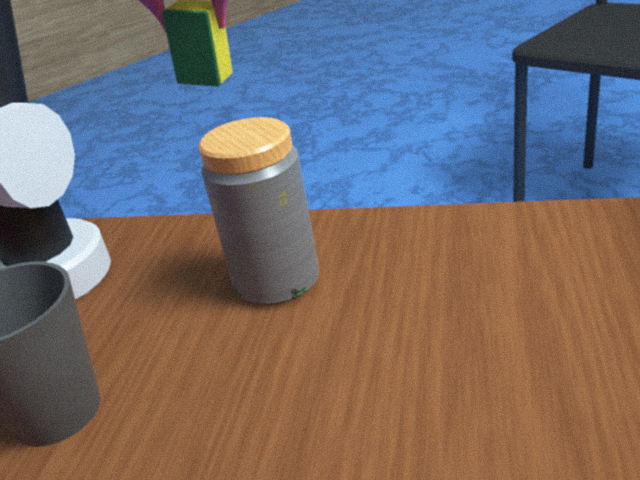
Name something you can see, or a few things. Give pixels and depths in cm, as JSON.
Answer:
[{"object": "jar", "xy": [260, 209], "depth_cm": 42.8}]

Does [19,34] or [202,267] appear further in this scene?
[19,34]

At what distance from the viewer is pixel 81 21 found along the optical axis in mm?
3345

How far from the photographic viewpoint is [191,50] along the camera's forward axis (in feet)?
2.383

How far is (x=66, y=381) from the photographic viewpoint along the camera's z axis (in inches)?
14.84

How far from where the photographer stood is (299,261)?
46.2 centimetres

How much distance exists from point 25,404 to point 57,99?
319.5 cm

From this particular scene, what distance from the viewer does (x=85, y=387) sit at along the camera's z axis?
394 mm

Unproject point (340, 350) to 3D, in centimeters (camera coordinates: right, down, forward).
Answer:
(1.4, 7.4, 42.5)

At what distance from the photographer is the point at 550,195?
175.7 cm

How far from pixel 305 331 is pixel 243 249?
0.072m

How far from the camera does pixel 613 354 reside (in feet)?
1.267

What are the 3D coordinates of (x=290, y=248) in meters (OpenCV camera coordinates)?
(-0.021, 0.006, 0.452)

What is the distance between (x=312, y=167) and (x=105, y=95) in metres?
1.543

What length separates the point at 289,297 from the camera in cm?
47.0

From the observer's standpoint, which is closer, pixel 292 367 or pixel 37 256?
pixel 292 367

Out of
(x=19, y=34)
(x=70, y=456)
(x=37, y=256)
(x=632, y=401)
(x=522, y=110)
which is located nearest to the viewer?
(x=632, y=401)

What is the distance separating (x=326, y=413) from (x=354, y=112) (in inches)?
86.29
